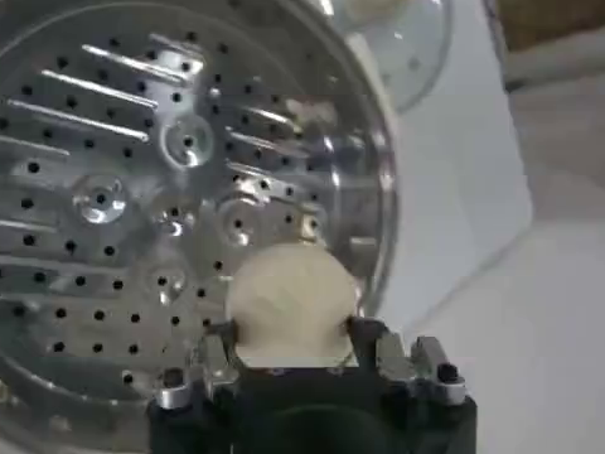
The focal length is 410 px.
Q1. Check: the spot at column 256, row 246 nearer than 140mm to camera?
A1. no

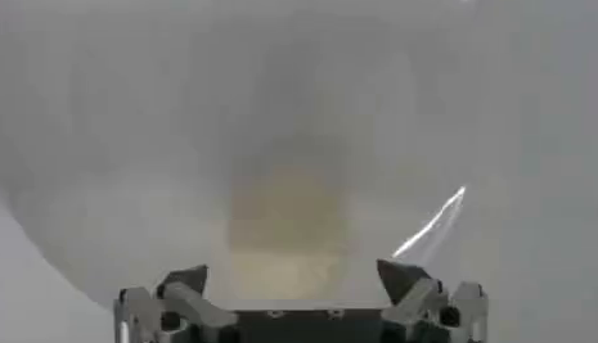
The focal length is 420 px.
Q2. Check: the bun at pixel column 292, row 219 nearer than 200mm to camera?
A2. no

